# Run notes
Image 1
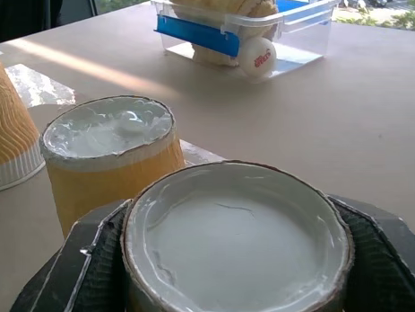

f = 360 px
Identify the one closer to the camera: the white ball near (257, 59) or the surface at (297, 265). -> The surface at (297, 265) is nearer.
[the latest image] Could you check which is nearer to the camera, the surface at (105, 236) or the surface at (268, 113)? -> Should be the surface at (105, 236).
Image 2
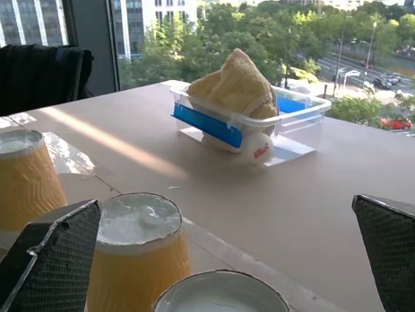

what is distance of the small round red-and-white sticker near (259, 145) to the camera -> Approximately 438 millimetres.
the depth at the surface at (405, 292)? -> That's 78 millimetres.
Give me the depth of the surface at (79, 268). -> Looks like 81 millimetres.
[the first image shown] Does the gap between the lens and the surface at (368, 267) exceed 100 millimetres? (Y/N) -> N.
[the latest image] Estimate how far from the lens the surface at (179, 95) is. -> It's 528 millimetres away.
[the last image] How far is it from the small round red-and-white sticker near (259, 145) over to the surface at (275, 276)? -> Around 200 millimetres.
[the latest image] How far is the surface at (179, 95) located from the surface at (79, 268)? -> The distance is about 462 millimetres.
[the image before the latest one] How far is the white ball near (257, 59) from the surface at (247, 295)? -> Close to 334 millimetres.
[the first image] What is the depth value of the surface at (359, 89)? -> Somewhere near 339 millimetres.
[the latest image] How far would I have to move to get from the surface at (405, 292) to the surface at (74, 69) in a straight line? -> I get 1042 millimetres.
